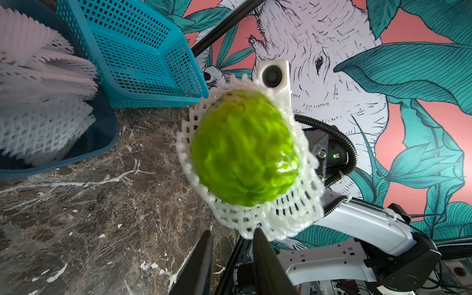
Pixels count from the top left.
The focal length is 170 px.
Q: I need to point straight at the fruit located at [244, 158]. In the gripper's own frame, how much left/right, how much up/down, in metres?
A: To line the gripper up with the fruit located at [244, 158] in its own frame, it should move 0.007 metres right and 0.043 metres up.
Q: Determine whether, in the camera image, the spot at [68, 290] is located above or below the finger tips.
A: The spot at [68, 290] appears below the finger tips in the camera image.
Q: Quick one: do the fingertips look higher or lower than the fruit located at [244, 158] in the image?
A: The fingertips are lower in the image.
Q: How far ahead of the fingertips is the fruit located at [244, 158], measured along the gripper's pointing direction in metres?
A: For the fingertips to be even with the fruit located at [244, 158], the arm must advance 0.011 metres.
